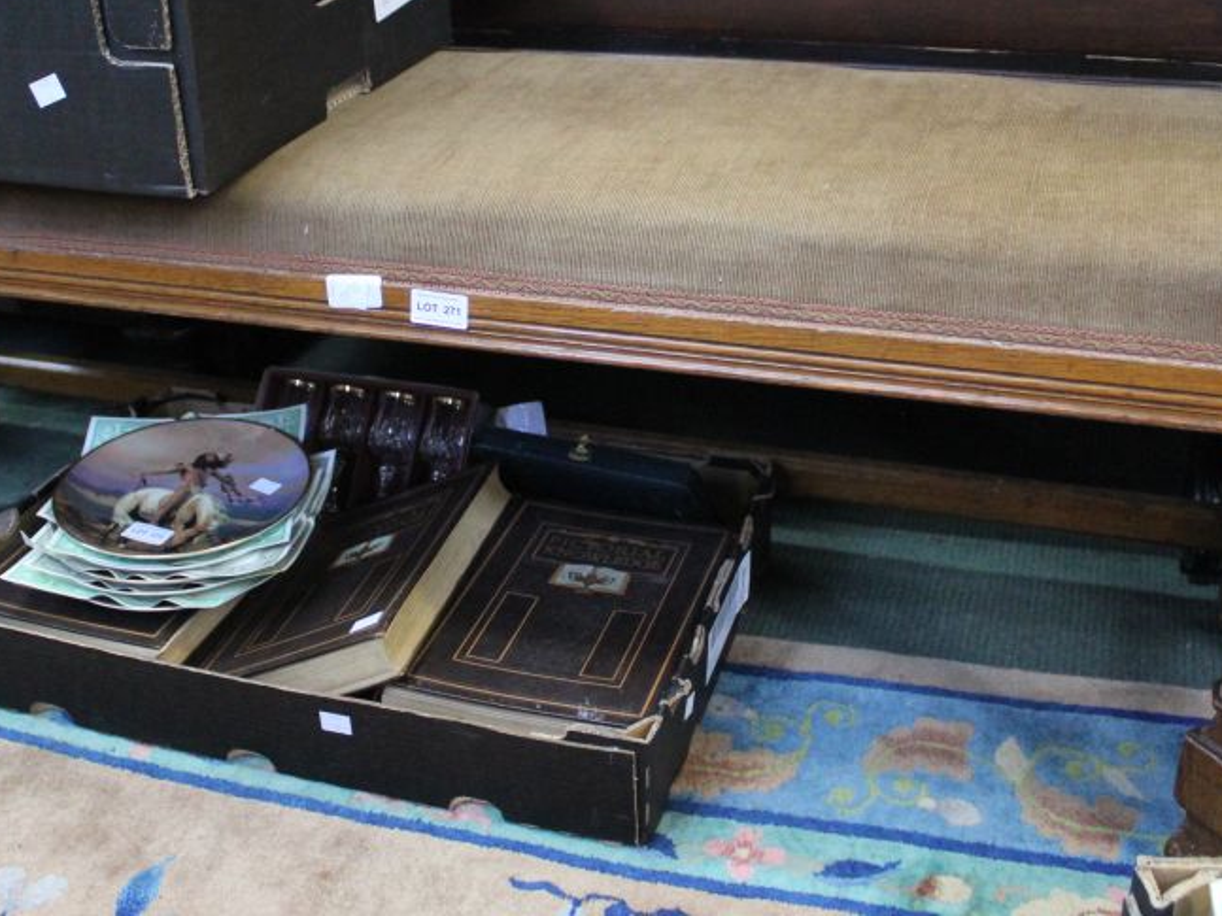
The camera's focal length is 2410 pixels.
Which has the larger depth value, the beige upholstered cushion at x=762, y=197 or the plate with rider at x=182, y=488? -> the plate with rider
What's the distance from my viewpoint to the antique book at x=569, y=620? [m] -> 1.701 m
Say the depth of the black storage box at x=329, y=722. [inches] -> 64.9 in
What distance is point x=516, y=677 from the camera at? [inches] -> 64.8 in
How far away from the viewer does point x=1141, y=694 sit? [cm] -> 174.7 cm
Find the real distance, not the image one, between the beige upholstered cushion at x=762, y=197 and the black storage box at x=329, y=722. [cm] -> 47.1 cm
